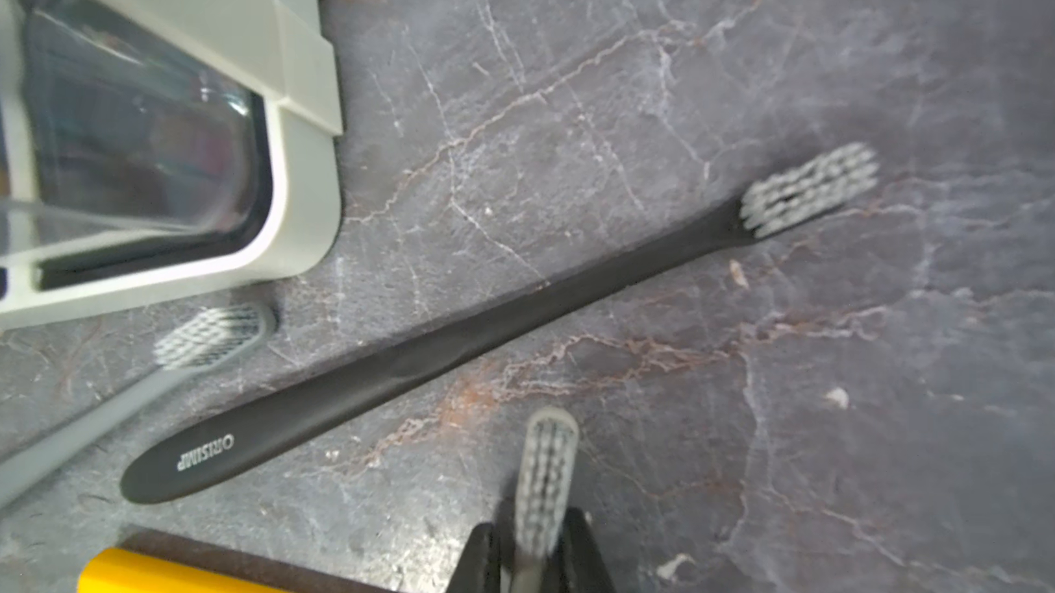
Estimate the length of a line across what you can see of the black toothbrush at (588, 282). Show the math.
True size ≈ 19.1 cm
Edges: (122, 491), (874, 155)
Apparent size = √((874 - 122)² + (491 - 155)²) = 824 px
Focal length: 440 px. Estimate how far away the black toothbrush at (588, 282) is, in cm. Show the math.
Depth = focal length × true size / apparent size = 440 × 19.1 / 824 = 10.2 cm
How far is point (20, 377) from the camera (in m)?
0.13
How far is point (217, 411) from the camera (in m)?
0.12
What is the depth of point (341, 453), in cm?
11.1
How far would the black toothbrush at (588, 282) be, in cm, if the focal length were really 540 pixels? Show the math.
Depth = focal length × true size / apparent size = 540 × 19.1 / 824 = 12.5 cm
